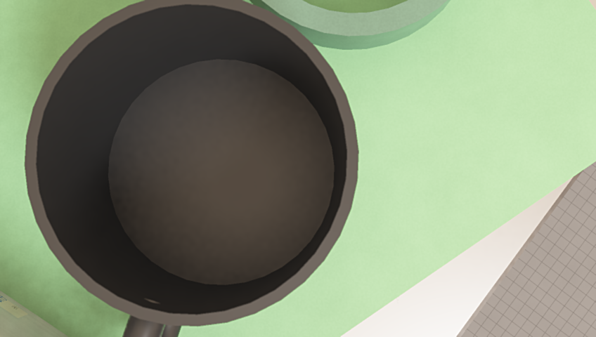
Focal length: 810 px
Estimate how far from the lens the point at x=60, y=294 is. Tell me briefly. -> Maybe 28.9 cm.
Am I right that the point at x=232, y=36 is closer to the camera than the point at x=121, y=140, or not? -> yes
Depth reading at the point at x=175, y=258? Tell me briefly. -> Maybe 28.6 cm.
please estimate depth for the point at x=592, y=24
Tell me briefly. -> 29.4 cm or so.
